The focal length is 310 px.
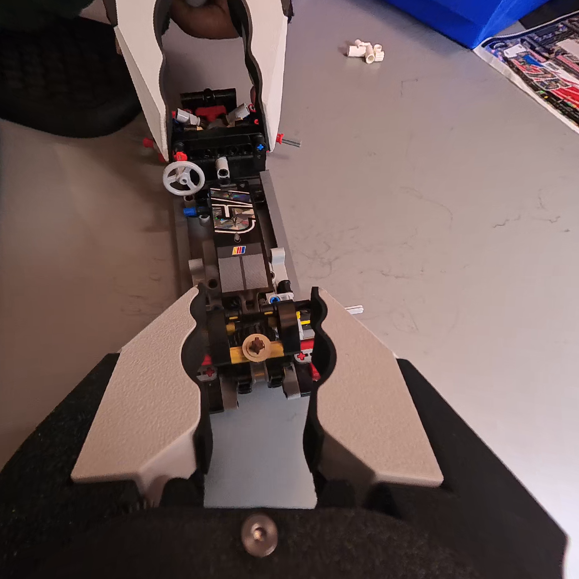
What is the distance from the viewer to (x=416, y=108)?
306 millimetres

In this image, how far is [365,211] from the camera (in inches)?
9.61

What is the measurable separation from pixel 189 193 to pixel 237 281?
0.239ft

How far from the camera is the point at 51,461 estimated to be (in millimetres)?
56

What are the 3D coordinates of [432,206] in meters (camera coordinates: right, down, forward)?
(0.106, -0.061, 0.254)

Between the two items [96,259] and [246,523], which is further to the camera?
[96,259]

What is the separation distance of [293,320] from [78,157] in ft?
0.748

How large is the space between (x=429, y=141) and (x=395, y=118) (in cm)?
3.6

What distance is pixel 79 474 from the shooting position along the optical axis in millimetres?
55

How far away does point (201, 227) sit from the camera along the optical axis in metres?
0.211

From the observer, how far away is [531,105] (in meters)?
0.323

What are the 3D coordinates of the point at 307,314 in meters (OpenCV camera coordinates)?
(0.008, 0.014, 0.169)

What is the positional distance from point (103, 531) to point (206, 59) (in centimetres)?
37.3

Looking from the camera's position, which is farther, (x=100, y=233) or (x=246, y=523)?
(x=100, y=233)

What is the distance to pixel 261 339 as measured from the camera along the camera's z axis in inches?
5.25

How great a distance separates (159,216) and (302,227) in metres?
0.104

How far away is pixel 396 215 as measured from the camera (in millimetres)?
246

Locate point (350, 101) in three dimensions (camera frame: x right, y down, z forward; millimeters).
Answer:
(52, -166, 302)

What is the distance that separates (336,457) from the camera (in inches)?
2.66

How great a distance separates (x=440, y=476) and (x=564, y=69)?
452 millimetres
